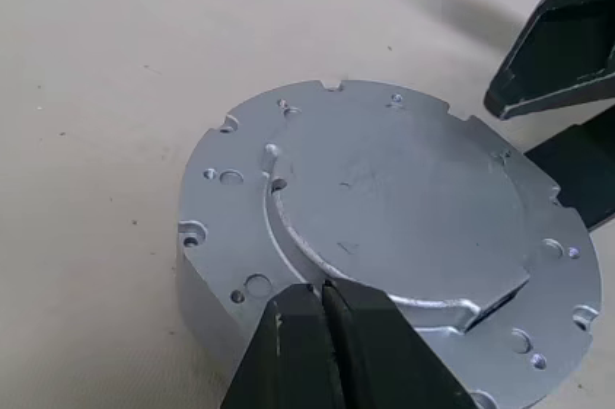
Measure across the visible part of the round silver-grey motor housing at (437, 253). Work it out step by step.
True span ≈ 8.6 cm
Endpoints: (179, 205), (599, 283)
Span in pixels = √((599 − 179)² + (283 − 205)²) = 427 px
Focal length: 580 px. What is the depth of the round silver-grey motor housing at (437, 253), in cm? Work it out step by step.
Depth = focal length × true span / span in pixels = 580 × 8.6 / 427 = 11.7 cm
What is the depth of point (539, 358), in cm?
10.6
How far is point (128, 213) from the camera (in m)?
0.144
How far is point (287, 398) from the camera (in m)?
0.066
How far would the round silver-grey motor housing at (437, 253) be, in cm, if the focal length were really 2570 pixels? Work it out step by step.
Depth = focal length × true span / span in pixels = 2570 × 8.6 / 427 = 51.8 cm
